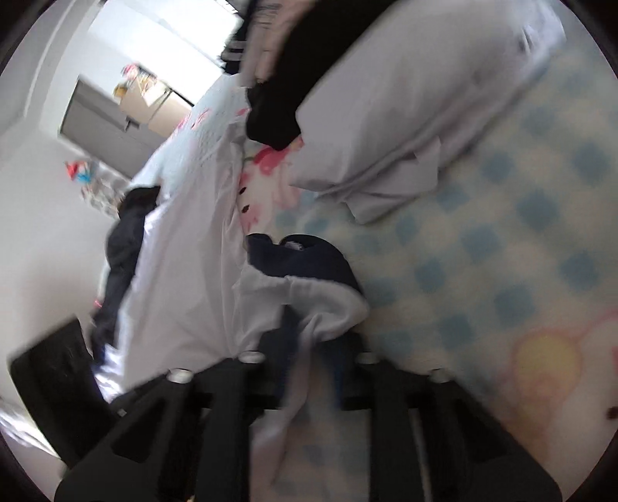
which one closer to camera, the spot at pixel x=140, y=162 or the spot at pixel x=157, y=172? The spot at pixel x=157, y=172
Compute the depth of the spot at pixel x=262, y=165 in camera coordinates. About 27.6 cm
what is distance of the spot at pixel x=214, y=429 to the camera About 4.5 cm
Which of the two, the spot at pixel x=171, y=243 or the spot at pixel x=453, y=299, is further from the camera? The spot at pixel x=171, y=243
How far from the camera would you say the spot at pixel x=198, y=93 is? About 152.7 cm
